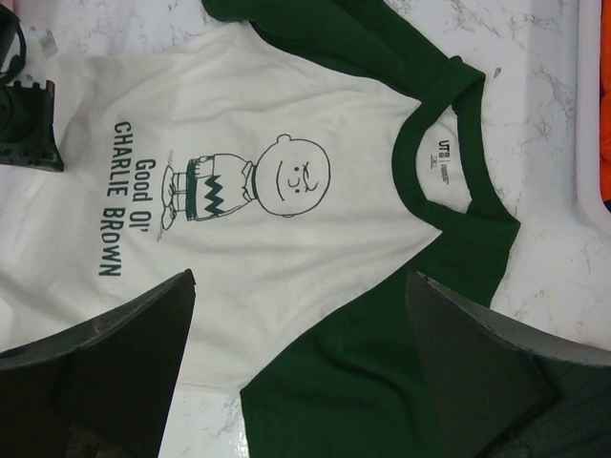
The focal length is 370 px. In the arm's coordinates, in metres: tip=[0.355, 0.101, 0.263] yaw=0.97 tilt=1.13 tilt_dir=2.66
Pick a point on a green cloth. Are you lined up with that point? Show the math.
Green cloth: pixel (342, 393)
Going straight down, the gripper lands at: (361, 307)
Gap right in the picture ≈ -0.022 m
Gap up in the picture ≈ -0.083 m
Picture right, in the arm's axes = (cos(yaw), sin(yaw)) = (cos(0.97), sin(0.97)) = (0.565, 0.825)
Picture up, in the arm's axes = (-sin(yaw), cos(yaw)) = (-0.825, 0.565)
Move = gap right × picture right + gap up × picture up = -0.022 × (0.565, 0.825) + (-0.083) × (-0.825, 0.565) = (0.056, -0.065) m
Goal = tip + move = (0.355, 0.101) + (0.056, -0.065) = (0.411, 0.036) m
Distance to move = √(0.056² + (-0.065)²) = 0.086 m
Lined up (within 0.02 m)? 0.086 ≥ 0.02, so no
